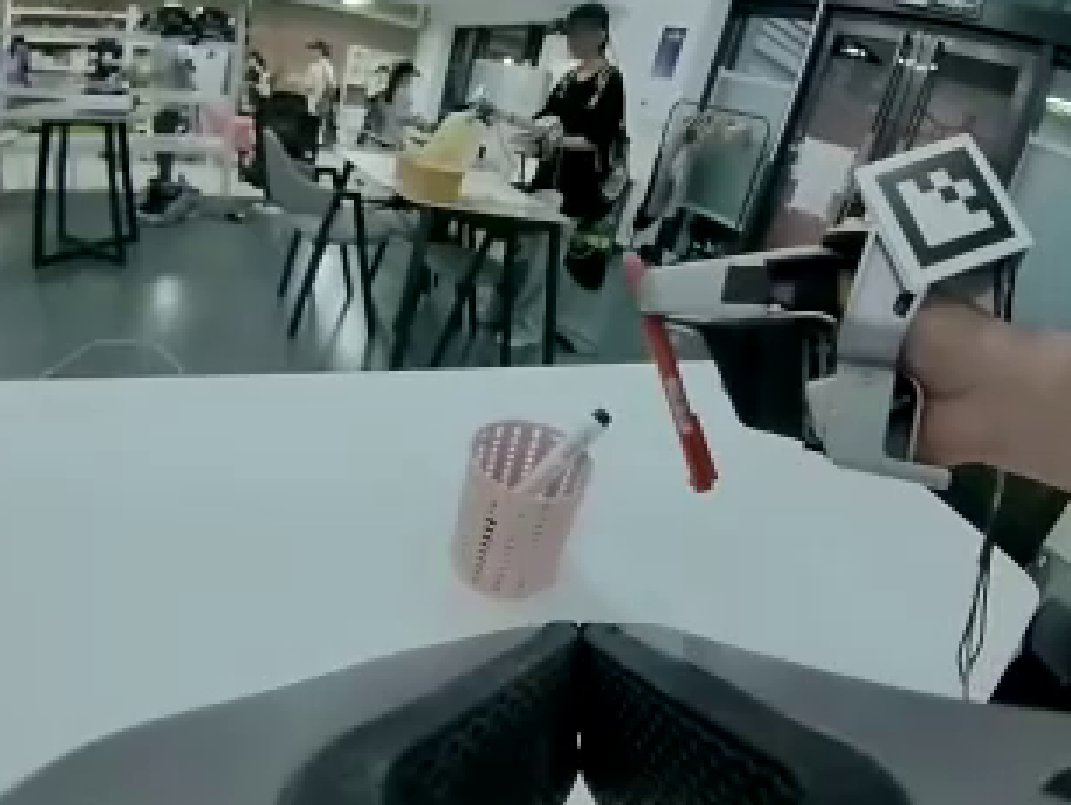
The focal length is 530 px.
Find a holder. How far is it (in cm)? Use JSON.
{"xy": [512, 505], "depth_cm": 32.7}
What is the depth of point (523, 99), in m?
5.01
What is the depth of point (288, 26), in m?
4.98
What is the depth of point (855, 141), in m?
3.42
